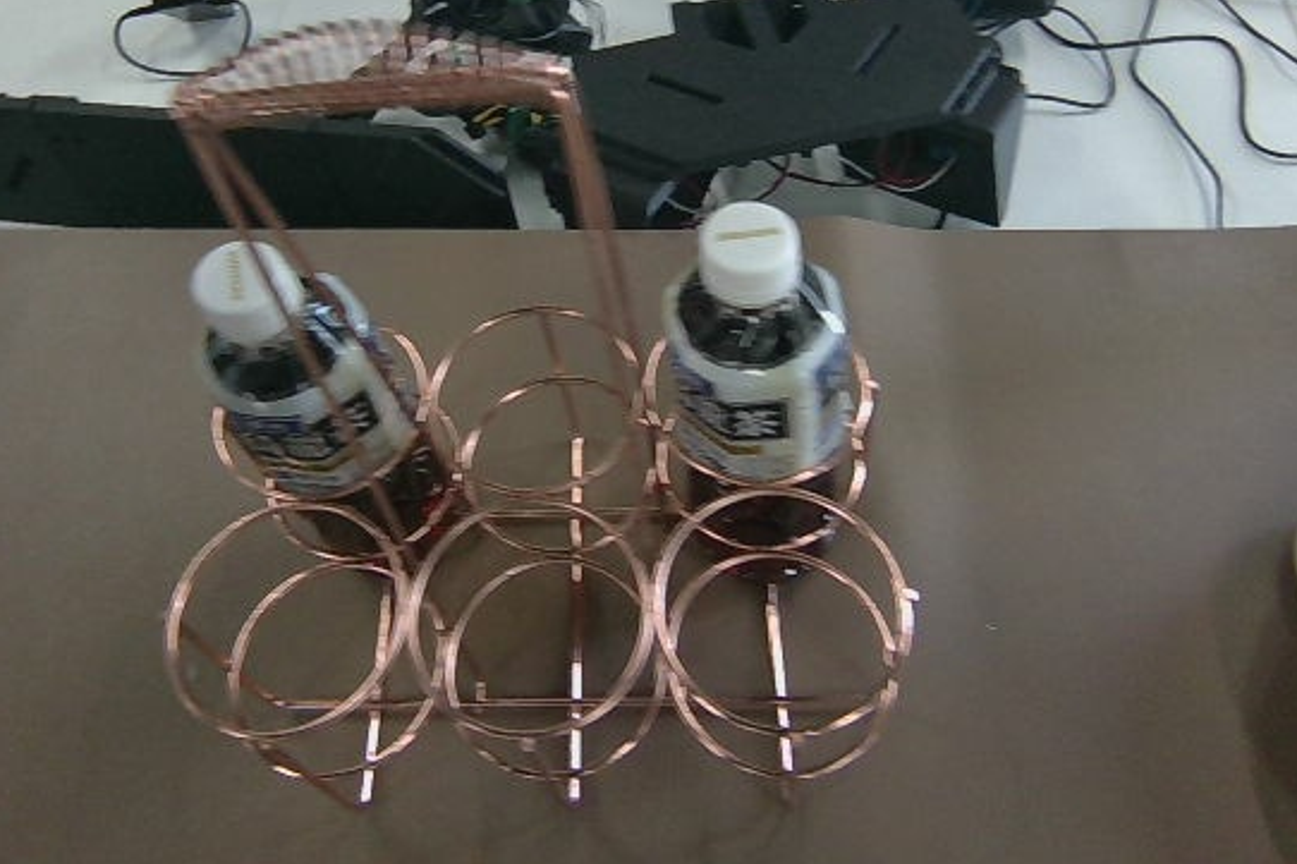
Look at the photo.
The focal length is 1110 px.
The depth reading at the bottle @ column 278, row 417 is 37.2 centimetres.
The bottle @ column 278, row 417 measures 5.8 centimetres across.
